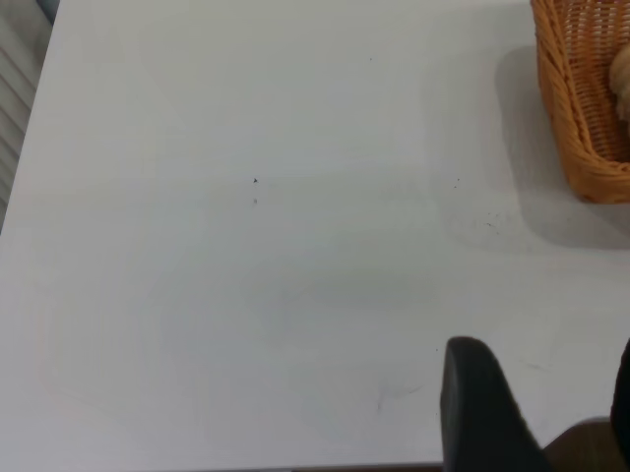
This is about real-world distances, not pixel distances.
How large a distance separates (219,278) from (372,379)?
14.2cm

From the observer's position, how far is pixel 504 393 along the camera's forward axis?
0.097 meters

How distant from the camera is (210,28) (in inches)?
23.31

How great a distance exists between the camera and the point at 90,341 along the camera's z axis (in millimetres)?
459

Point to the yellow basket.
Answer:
(582, 118)

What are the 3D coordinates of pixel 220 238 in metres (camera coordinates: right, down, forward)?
(-0.082, -0.004, 0.489)

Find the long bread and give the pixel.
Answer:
[623,73]

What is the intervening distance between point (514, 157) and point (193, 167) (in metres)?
0.271

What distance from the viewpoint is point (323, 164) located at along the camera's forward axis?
1.682 ft

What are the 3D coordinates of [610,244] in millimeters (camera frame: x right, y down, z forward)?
(219, 1, 462)

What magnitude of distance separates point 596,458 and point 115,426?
1.072 feet

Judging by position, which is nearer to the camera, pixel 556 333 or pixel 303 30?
pixel 556 333

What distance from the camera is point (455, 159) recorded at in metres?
0.505

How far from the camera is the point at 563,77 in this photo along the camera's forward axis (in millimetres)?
420

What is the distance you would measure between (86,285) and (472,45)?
397mm

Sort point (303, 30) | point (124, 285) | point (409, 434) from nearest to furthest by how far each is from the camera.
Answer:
point (409, 434)
point (124, 285)
point (303, 30)

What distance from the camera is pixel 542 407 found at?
1.354 feet

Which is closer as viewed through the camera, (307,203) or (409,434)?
(409,434)

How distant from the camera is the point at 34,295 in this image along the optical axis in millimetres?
480
